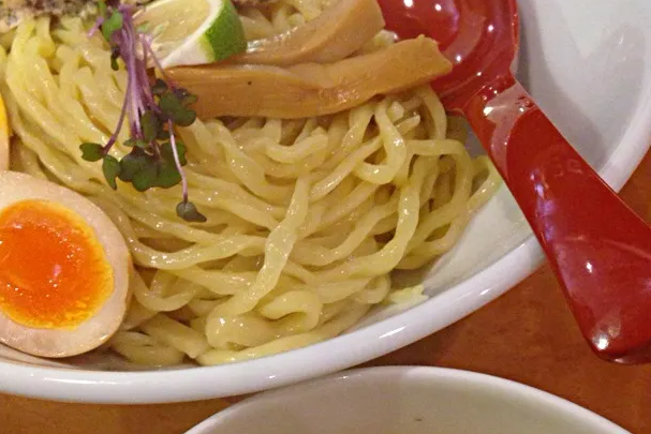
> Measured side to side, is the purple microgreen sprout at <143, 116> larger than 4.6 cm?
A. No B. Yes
A.
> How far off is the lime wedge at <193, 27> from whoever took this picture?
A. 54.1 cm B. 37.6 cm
B.
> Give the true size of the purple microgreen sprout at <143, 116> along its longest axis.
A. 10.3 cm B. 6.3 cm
B.
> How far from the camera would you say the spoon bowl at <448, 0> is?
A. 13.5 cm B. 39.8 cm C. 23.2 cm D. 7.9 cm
B.
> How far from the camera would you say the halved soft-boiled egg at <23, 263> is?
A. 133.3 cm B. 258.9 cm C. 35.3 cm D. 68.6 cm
C.
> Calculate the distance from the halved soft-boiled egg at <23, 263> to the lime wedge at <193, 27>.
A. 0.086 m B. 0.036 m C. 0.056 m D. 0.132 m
A.
